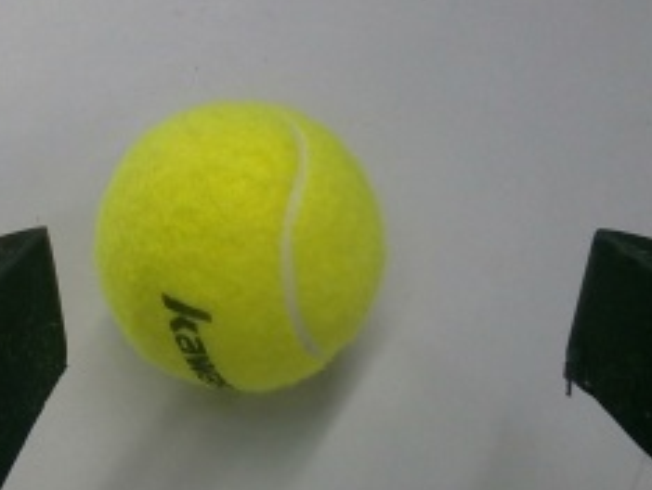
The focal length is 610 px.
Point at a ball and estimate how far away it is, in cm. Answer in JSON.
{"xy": [241, 243], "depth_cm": 11.0}
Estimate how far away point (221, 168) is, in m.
0.112
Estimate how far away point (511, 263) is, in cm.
19.6
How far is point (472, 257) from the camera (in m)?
0.194
